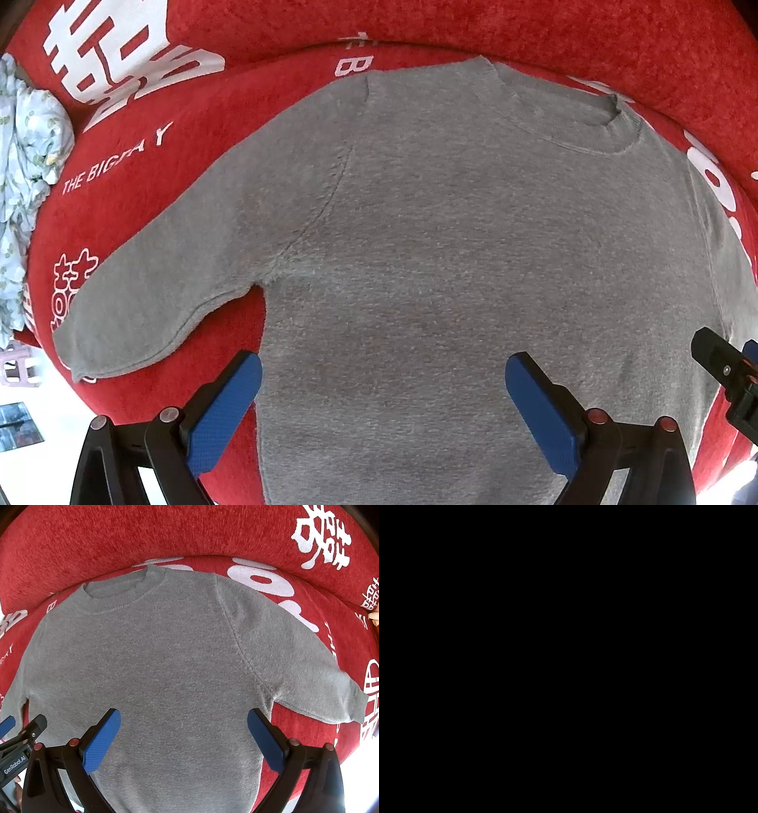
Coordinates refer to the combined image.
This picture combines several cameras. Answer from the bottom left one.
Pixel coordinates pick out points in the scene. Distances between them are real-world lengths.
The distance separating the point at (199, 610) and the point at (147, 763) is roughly 21.7 centimeters.
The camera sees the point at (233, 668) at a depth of 17.8 centimeters.
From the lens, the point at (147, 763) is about 15.1 centimeters away.
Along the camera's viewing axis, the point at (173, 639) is 19.4 centimeters out.
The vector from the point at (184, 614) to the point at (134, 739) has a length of 17.9 centimeters.
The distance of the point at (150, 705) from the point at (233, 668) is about 11.0 centimeters.
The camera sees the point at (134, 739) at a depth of 16.1 centimeters.
